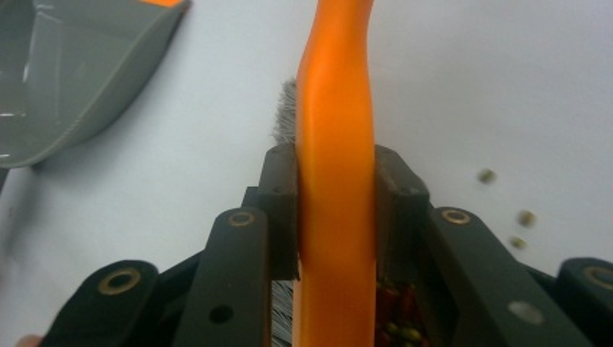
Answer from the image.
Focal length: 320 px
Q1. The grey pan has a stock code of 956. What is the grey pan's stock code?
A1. The grey pan's stock code is 956.

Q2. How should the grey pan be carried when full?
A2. Keep it level

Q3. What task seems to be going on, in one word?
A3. Sweeping

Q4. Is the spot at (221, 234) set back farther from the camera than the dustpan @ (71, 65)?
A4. Nope.

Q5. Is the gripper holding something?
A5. Yes, the gripper is holding an orange handle.

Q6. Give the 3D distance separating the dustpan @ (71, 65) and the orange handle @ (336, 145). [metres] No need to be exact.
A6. 0.25 metres.

